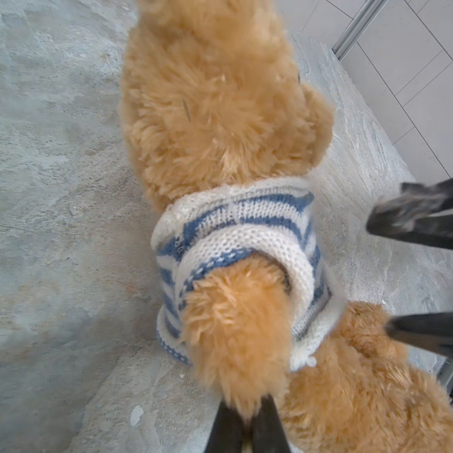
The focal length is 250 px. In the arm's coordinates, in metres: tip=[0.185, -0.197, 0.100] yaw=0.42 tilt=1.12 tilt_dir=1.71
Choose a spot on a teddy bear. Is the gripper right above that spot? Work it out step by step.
Teddy bear: at (227, 125)
Going straight down, the gripper lands at: (243, 388)
Error right in the image ≈ -0.029 m
Error up in the image ≈ 0.074 m
Image right, in the arm's axes = (cos(yaw), sin(yaw)) = (cos(0.42), sin(0.42)) = (0.913, 0.408)
Image up, in the arm's axes = (-sin(yaw), cos(yaw)) = (-0.408, 0.913)
Move = error right · image right + error up · image up = -0.029 · (0.913, 0.408) + 0.074 · (-0.408, 0.913) = (-0.057, 0.056) m
New position = tip + move = (0.185, -0.197) + (-0.057, 0.056) = (0.128, -0.141) m
Length of the move = √((-0.057)² + 0.056²) = 0.080 m
Lined up (within 0.02 m)? 0.080 ≥ 0.02, so no
